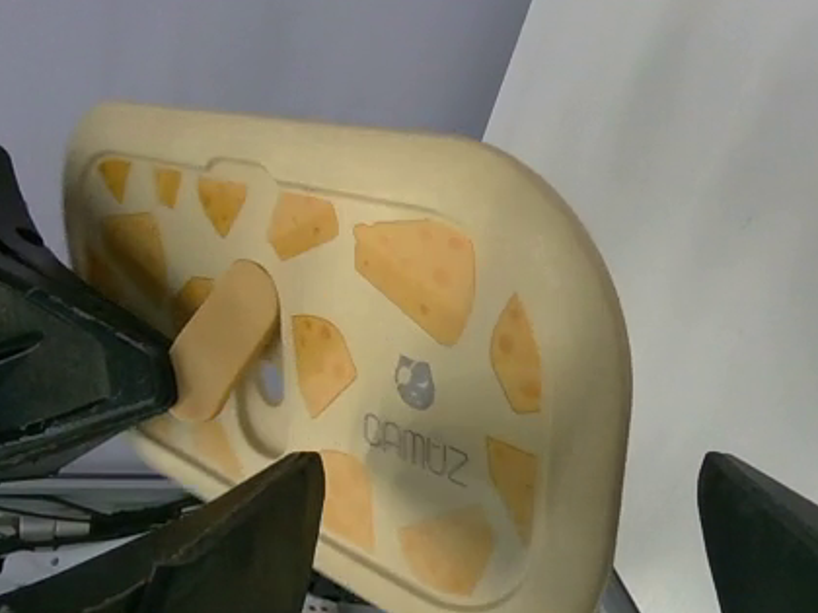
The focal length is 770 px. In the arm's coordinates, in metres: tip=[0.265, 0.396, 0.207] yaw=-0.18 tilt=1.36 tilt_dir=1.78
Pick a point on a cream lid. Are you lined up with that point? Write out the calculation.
Cream lid: at (413, 341)
Where the gripper would land if lowered straight down: (508, 467)
Gap right in the image: about 0.005 m, ignoring height (the point only appears left of the landing spot because of the viewpoint)
Gap up in the image: about 0.020 m
Image right, in the arm's axes = (cos(yaw), sin(yaw)) = (cos(-0.18), sin(-0.18)) = (0.984, -0.179)
Image up, in the arm's axes = (-sin(yaw), cos(yaw)) = (0.179, 0.984)
Move = gap right * image right + gap up * image up = 0.005 * (0.984, -0.179) + 0.020 * (0.179, 0.984) = (0.009, 0.019) m
New position = tip + move = (0.265, 0.396) + (0.009, 0.019) = (0.274, 0.415) m
Distance to move = sqrt(0.009^2 + 0.019^2) = 0.021 m
Lined up (within 0.02 m)? 0.021 >= 0.02, so no
